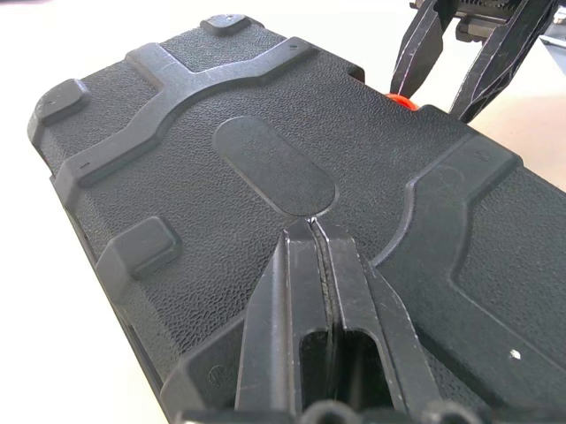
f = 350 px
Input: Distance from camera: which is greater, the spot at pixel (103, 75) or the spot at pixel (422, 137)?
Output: The spot at pixel (103, 75)
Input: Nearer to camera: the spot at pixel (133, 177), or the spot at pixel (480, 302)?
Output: The spot at pixel (480, 302)
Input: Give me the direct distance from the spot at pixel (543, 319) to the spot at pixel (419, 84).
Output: 12.9 cm
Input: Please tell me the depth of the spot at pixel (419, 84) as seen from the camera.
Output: 18.1 cm
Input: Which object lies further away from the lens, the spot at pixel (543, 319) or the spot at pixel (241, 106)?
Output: The spot at pixel (241, 106)
